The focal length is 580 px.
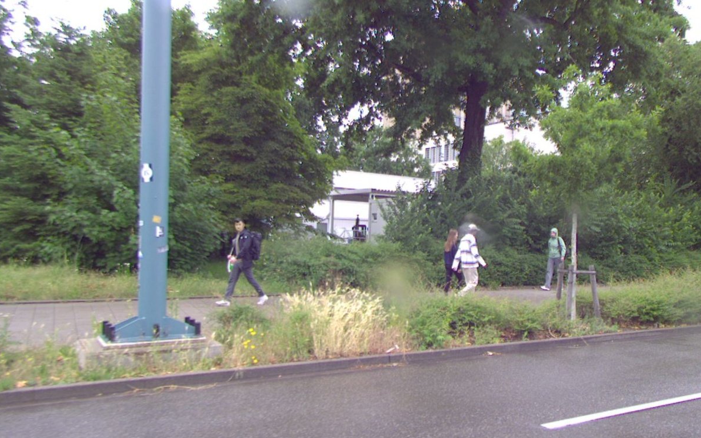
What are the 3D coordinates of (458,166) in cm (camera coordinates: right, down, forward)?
(398, -185, 2115)

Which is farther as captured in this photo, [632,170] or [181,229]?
[632,170]

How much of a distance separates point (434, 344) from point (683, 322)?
6095 mm

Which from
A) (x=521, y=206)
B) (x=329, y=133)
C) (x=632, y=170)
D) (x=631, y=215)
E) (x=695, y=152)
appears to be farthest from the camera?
(x=329, y=133)

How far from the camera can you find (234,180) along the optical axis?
76.5 ft

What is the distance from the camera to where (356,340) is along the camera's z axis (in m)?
7.64

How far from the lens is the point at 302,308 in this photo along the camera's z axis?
7.85 m

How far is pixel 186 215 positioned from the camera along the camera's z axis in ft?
49.6

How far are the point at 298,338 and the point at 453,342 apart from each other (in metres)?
2.33

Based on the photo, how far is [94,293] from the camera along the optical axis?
12487 millimetres

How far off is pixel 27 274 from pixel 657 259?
19.4m

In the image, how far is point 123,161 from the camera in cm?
1480

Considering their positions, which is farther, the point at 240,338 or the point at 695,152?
the point at 695,152

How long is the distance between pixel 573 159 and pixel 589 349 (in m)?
3.14

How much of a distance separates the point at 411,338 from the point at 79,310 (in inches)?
247

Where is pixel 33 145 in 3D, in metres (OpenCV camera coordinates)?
(-8.18, -1.82, 16.05)

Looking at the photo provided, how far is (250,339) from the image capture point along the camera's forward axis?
7190 millimetres

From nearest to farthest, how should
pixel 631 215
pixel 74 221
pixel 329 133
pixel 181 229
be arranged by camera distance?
pixel 74 221 → pixel 181 229 → pixel 631 215 → pixel 329 133

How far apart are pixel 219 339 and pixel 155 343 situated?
756mm

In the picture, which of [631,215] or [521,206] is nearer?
[521,206]

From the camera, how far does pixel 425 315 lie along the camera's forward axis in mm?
8588

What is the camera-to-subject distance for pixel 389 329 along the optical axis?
26.4 feet

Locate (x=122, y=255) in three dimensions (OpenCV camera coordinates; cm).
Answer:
(-549, 88, 1466)
